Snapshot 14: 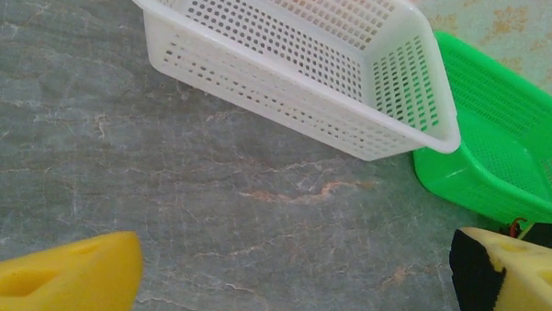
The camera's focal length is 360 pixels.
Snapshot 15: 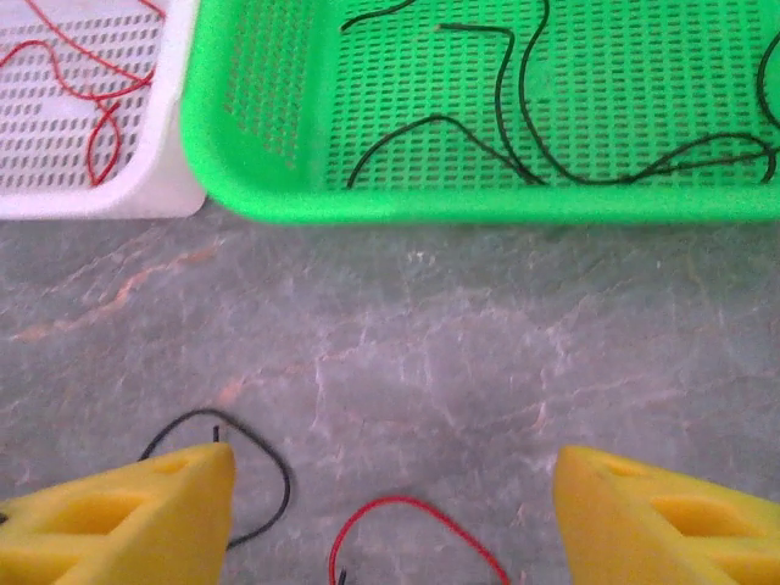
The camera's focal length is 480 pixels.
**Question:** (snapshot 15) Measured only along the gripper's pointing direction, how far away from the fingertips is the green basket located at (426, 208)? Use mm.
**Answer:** 135

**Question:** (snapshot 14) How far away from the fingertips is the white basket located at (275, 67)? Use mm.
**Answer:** 209

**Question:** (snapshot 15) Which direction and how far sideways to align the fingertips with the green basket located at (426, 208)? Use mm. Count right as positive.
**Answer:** +14

